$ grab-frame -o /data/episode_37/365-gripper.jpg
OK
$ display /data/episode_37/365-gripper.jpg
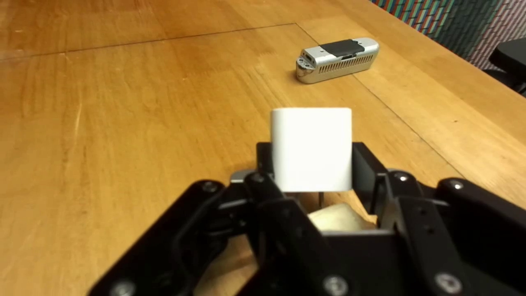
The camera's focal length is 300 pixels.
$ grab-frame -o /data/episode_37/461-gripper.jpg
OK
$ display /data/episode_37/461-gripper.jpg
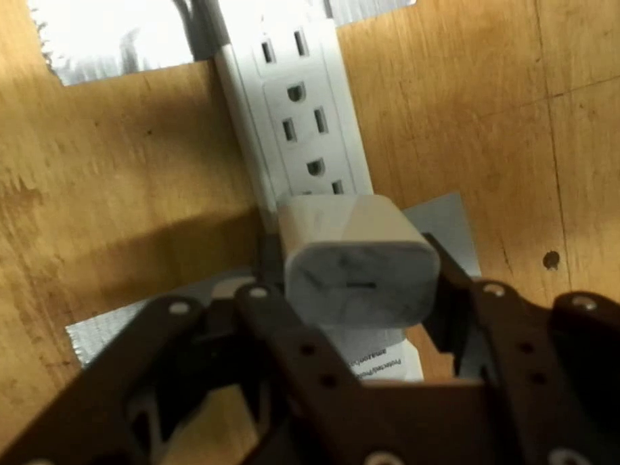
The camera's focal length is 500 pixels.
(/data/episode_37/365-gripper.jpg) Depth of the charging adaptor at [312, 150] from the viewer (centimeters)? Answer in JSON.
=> {"answer_cm": 15}
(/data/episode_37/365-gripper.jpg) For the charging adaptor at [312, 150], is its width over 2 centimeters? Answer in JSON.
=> {"answer": true}
